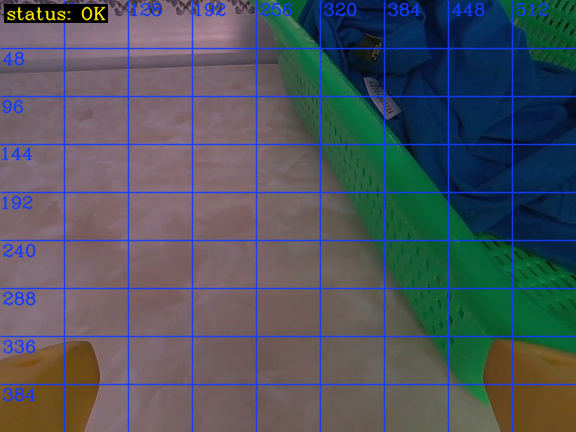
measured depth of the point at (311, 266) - 220 millimeters
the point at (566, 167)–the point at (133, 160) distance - 282 millimeters
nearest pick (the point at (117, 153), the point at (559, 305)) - The point at (559, 305)
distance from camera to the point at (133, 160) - 282 millimeters
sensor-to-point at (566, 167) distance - 230 millimeters
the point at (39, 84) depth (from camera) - 357 millimeters
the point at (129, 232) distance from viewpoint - 234 millimeters
